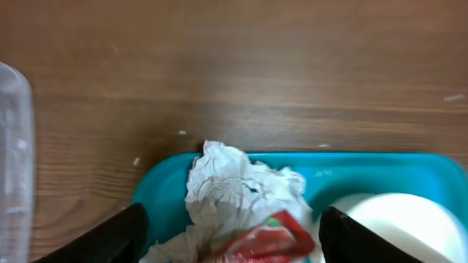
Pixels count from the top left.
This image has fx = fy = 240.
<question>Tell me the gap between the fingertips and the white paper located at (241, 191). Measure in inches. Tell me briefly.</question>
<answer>4.3 inches away.</answer>
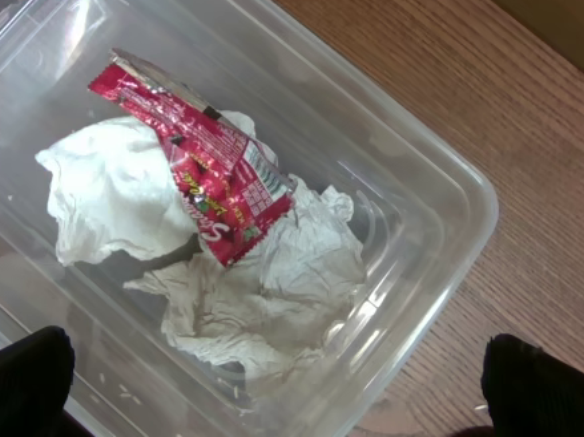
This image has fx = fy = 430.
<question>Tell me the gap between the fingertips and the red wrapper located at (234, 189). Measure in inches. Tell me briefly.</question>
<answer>6.3 inches away.</answer>
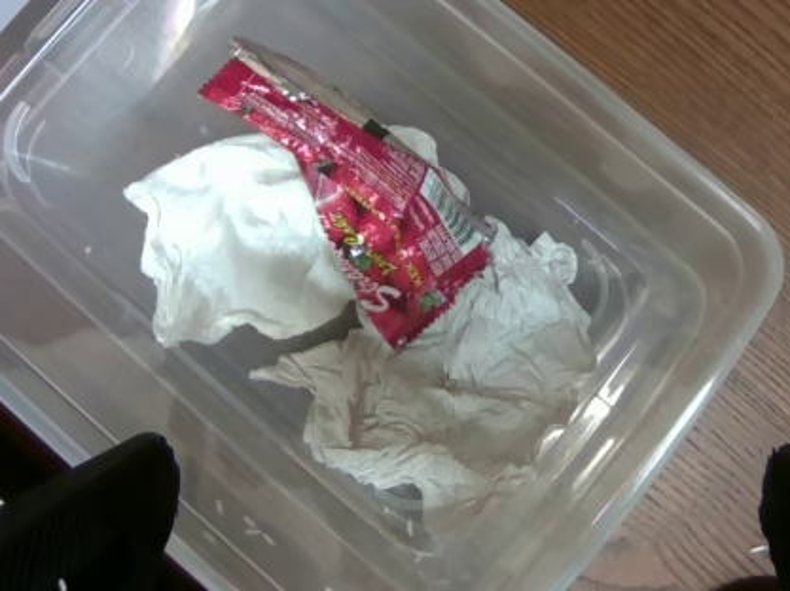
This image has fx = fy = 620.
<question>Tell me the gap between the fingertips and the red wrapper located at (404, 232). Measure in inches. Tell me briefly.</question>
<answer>6.4 inches away.</answer>
